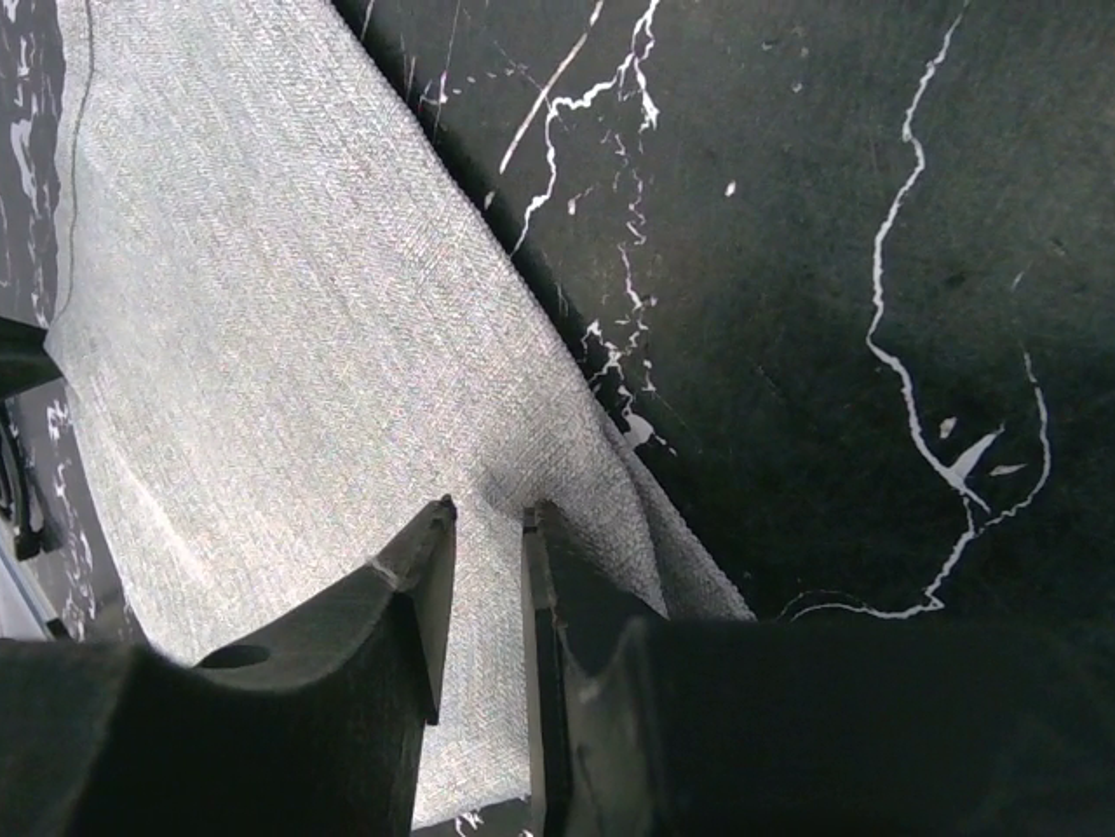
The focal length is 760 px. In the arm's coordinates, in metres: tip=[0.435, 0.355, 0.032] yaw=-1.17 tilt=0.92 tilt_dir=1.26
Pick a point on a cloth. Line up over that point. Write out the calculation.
Cloth: at (323, 375)
Spot straight below the gripper: (511, 503)
Gap right in the picture ≈ -0.065 m
Gap up in the picture ≈ 0.016 m
Picture right, in the arm's axes = (cos(yaw), sin(yaw)) = (cos(-1.17), sin(-1.17)) = (0.390, -0.921)
Picture up, in the arm's axes = (-sin(yaw), cos(yaw)) = (0.921, 0.390)
Move = gap right * picture right + gap up * picture up = -0.065 * (0.390, -0.921) + 0.016 * (0.921, 0.390) = (-0.011, 0.066) m
New position = tip + move = (0.435, 0.355) + (-0.011, 0.066) = (0.424, 0.421) m
Distance to move = sqrt((-0.011)^2 + 0.066^2) = 0.067 m
Lined up before moving (within 0.02 m)? 0.067 >= 0.02, so no
